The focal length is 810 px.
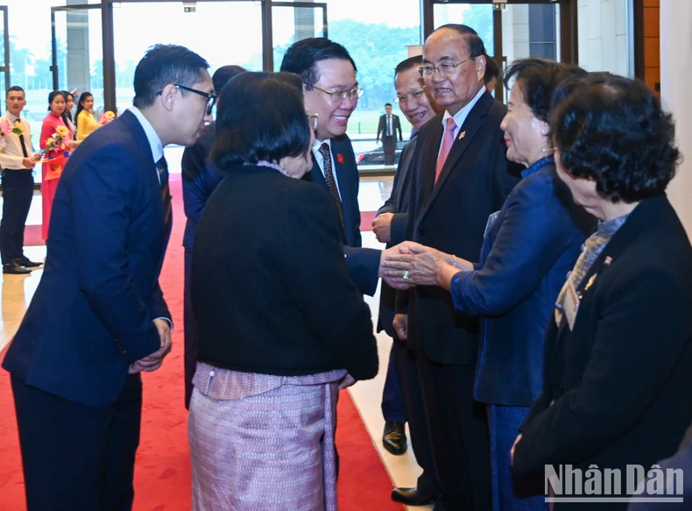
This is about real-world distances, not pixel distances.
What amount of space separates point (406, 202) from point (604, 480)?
6.18ft

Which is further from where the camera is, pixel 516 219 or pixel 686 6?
pixel 686 6

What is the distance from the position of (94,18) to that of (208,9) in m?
2.12

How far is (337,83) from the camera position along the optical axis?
2.95 metres

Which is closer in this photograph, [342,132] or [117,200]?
[117,200]

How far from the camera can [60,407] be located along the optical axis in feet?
6.67

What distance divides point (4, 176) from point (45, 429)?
264 inches

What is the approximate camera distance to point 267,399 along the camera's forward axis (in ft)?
6.04

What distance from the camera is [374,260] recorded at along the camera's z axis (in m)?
2.47

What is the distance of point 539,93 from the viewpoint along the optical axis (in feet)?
6.91

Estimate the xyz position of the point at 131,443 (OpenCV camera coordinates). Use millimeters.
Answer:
(-612, 535, 2305)

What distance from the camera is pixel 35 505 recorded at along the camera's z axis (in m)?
2.04

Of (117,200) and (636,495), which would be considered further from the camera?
(117,200)

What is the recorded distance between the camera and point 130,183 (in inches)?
78.0

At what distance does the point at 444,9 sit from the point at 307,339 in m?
13.7

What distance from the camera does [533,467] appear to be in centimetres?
152

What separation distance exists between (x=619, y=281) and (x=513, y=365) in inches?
30.6

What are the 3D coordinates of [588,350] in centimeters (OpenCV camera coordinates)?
(45, 17, 149)

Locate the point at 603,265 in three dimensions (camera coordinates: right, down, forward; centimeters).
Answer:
(47, 2, 148)

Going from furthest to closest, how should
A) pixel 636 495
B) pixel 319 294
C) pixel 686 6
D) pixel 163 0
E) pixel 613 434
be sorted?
pixel 163 0 > pixel 686 6 > pixel 319 294 > pixel 613 434 > pixel 636 495

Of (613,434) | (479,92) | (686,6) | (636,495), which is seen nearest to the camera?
(636,495)

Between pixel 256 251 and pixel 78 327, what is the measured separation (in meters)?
0.56

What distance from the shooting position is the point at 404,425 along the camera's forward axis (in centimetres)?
376
